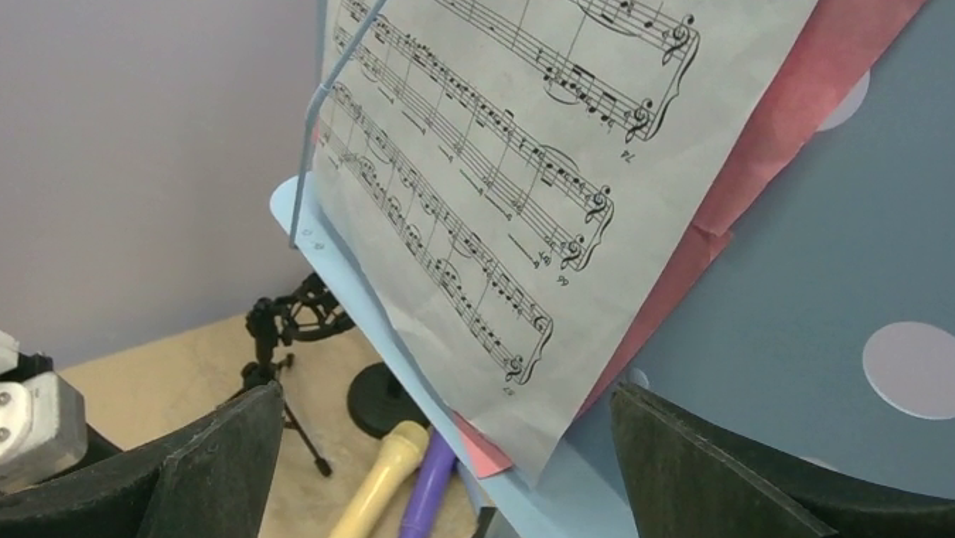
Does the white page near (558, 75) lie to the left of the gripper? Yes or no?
no
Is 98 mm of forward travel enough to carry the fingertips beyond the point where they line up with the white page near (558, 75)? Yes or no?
yes
